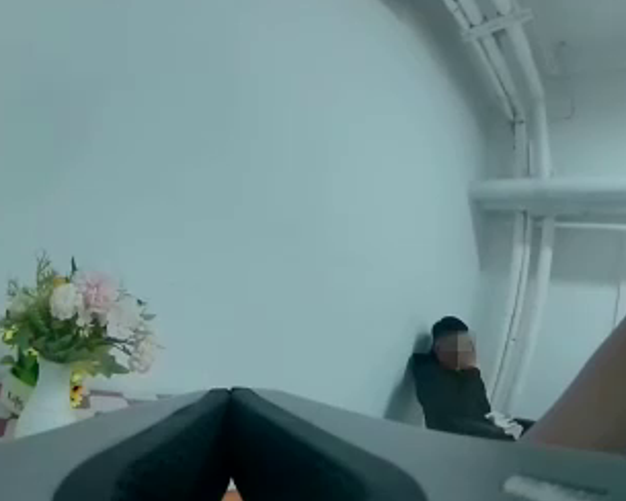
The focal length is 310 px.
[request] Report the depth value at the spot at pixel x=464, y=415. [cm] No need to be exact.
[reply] 135 centimeters
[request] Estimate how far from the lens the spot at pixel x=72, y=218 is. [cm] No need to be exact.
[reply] 57 centimeters
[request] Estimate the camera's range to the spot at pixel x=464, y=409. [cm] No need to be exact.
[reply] 137 centimeters
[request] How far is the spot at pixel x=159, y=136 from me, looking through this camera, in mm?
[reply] 692 millimeters
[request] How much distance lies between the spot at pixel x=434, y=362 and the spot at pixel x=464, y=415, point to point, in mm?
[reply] 301 millimeters
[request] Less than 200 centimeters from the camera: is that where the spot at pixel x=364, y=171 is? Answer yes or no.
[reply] yes
